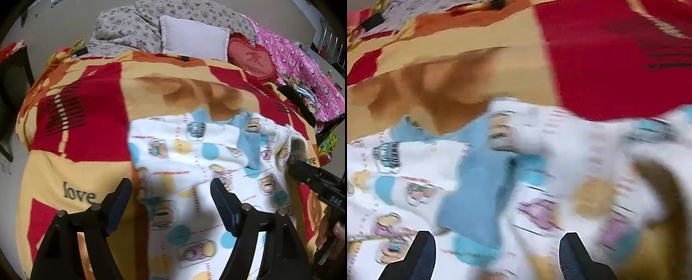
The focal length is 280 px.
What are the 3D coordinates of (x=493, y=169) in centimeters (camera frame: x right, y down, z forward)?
(-1.7, 2.0, 18.6)

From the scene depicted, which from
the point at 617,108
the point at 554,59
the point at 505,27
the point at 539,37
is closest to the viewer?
the point at 617,108

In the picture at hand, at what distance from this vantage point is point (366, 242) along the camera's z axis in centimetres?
19.5

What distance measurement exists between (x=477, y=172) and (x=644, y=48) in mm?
152

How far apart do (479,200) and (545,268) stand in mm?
63

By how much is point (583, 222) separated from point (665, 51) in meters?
0.135

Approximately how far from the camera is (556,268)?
0.484 ft

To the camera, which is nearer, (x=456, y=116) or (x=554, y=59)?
(x=554, y=59)

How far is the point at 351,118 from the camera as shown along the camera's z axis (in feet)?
0.894

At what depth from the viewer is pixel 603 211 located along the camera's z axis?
0.463ft

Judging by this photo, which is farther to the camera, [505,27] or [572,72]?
[505,27]

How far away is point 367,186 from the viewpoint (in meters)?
0.214

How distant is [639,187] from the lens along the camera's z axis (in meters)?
0.131

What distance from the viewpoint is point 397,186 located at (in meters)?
0.196

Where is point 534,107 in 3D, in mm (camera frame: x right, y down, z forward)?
(9, -20, 172)

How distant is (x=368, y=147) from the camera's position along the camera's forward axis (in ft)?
0.787

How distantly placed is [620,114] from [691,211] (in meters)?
0.093

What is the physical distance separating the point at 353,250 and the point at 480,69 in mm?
184

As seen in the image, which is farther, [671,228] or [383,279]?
[671,228]

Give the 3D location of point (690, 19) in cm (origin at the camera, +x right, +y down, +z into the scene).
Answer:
(19.3, -13.8, 25.2)

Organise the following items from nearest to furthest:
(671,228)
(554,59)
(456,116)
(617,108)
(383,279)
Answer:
(383,279), (671,228), (617,108), (554,59), (456,116)

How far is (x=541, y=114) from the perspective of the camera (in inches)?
6.42

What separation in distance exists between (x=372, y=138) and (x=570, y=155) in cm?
19.4
